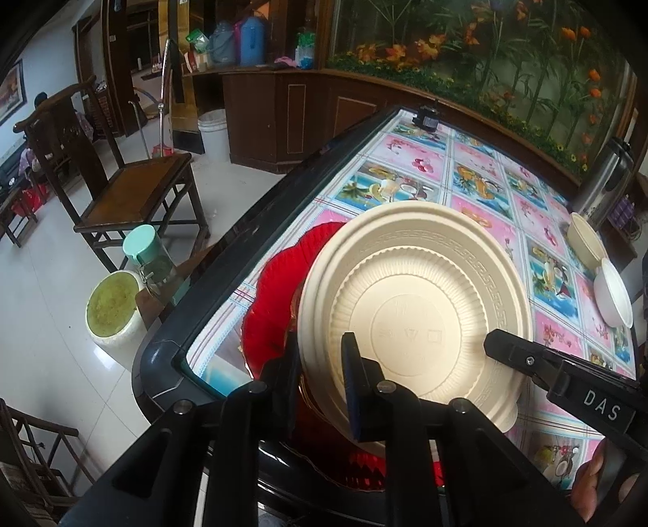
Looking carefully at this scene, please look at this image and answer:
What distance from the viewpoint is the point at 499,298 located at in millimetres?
133

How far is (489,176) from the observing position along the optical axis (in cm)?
38.1

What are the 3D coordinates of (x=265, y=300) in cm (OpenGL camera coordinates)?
(-3.2, -1.5, -14.3)

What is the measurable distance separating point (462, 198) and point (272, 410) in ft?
1.188

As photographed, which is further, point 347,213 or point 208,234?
point 208,234

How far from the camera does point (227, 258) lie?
0.210m

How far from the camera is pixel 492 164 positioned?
42.8 centimetres

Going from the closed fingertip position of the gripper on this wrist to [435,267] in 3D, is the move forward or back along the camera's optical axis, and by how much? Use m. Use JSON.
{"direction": "forward", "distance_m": 0.021}

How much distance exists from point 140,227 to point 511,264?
0.436 m

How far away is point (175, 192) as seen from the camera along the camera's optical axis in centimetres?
77.3

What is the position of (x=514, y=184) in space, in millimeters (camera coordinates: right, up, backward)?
(418, 197, -391)

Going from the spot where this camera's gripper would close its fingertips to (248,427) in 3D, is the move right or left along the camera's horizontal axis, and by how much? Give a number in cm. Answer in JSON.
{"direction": "left", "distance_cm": 2.0}

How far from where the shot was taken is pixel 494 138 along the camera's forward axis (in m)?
0.892

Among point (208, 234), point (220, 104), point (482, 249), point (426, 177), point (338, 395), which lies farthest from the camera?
point (220, 104)

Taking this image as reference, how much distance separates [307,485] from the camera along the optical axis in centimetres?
11.2

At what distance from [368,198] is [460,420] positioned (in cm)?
25.8

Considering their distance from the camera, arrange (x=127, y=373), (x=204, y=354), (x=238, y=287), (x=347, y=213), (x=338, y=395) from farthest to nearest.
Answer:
(x=127, y=373), (x=347, y=213), (x=238, y=287), (x=204, y=354), (x=338, y=395)

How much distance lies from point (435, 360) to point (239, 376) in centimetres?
12.8

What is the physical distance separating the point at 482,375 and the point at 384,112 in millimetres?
601

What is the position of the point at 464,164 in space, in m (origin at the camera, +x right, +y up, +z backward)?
(0.279, 0.215, -0.388)

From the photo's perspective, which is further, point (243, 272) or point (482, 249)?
point (243, 272)

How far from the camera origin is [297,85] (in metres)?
1.075

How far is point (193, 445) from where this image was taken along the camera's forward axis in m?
0.053

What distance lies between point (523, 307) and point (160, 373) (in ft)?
0.817

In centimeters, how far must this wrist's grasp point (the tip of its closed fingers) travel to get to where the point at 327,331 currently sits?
2.1

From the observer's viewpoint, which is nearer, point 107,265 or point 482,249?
point 482,249

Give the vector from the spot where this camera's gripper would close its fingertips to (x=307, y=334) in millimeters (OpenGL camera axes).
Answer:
(-5, 10, 29)
